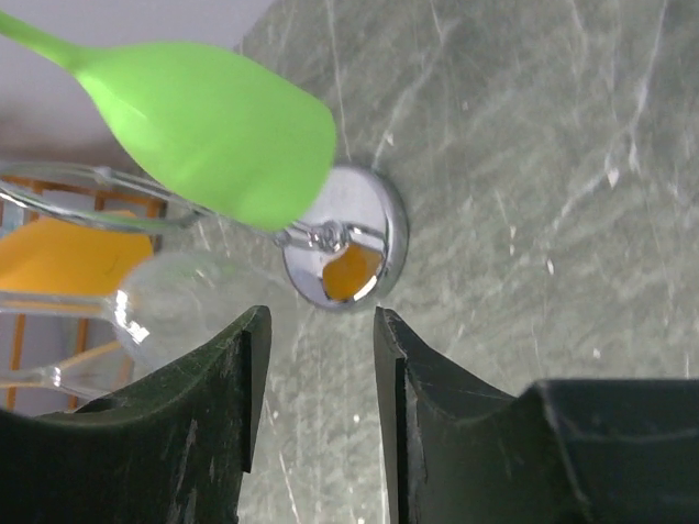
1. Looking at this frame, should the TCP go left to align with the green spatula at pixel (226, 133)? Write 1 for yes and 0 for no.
1
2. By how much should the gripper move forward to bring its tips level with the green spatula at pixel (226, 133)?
Around 9.8 centimeters forward.
